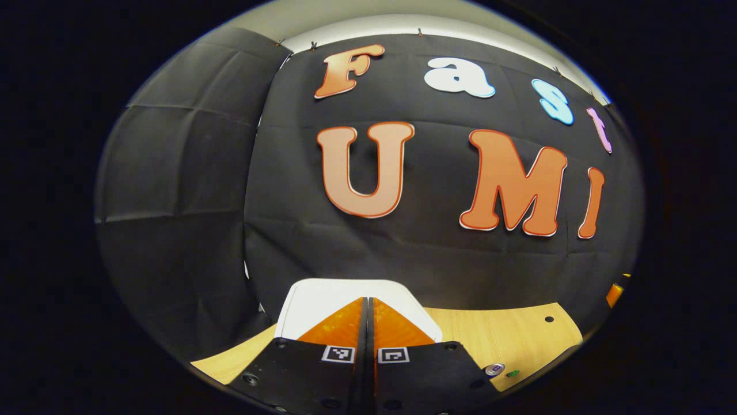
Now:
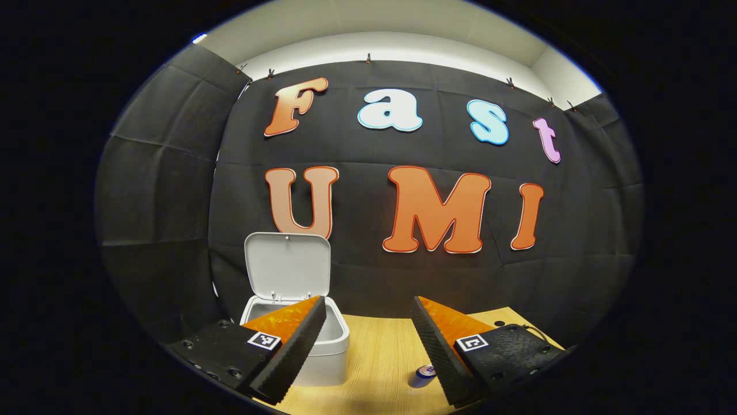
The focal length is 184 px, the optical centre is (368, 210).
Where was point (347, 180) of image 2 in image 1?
[420, 141]
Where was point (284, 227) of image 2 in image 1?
[337, 196]
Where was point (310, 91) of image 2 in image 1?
[364, 56]
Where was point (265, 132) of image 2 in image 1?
[315, 95]
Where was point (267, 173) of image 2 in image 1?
[320, 133]
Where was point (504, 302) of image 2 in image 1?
[555, 297]
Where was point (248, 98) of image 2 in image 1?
[291, 68]
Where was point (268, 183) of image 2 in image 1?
[321, 145]
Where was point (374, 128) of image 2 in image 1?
[445, 90]
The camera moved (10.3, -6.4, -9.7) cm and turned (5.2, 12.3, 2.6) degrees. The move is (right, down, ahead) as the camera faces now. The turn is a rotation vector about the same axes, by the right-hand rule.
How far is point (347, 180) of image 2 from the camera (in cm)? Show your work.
Same point in image 1: (420, 141)
Lens distortion: too large to triangulate
Estimated depth ~ 60.8 cm
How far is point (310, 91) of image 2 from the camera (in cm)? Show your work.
Same point in image 1: (364, 56)
Lens distortion: too large to triangulate
Estimated depth ~ 62.0 cm
